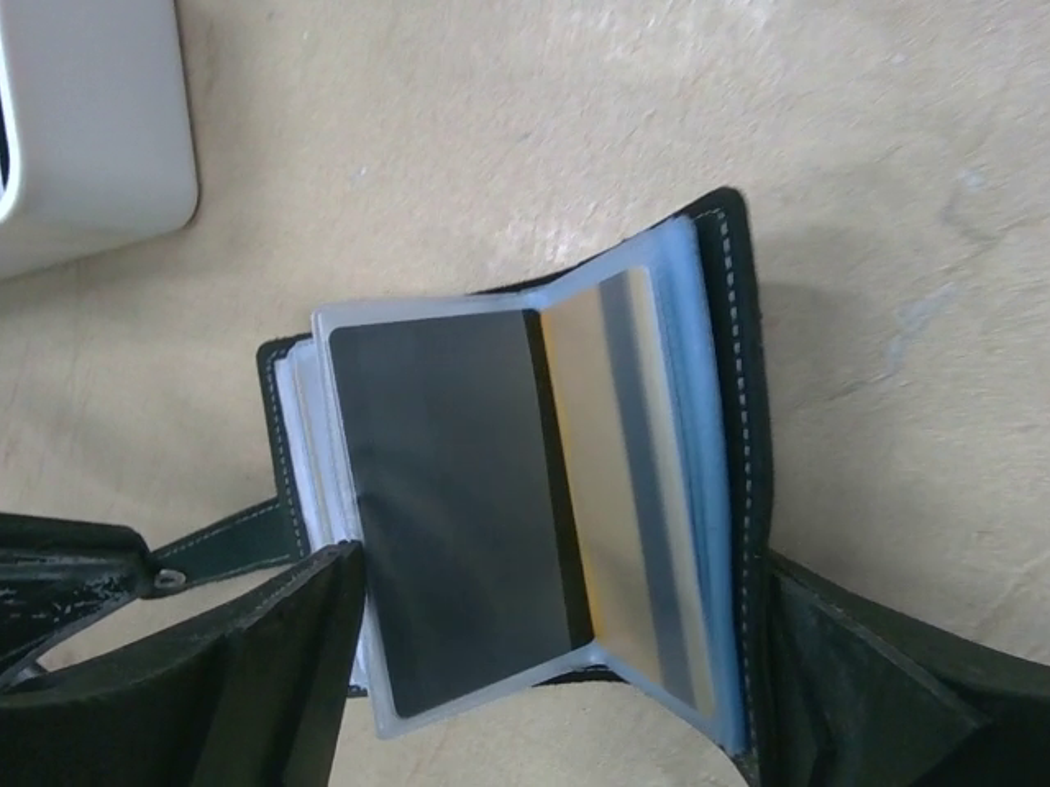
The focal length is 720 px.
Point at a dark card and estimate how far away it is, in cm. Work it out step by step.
Position in the image: (448, 492)
Endpoints: (433, 321), (492, 682)
Span in pixels = √((492 − 433)² + (682 − 321)²) = 366 px
Real span ≈ 7.7 cm
Distance from the camera = focal length × real span / span in pixels = 720 × 7.7 / 366 = 15.1 cm
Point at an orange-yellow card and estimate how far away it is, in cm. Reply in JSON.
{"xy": [637, 477], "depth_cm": 12.9}
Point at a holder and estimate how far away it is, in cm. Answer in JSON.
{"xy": [744, 327], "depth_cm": 10.6}
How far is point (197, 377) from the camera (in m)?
0.25
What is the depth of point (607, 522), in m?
0.14
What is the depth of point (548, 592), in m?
0.15
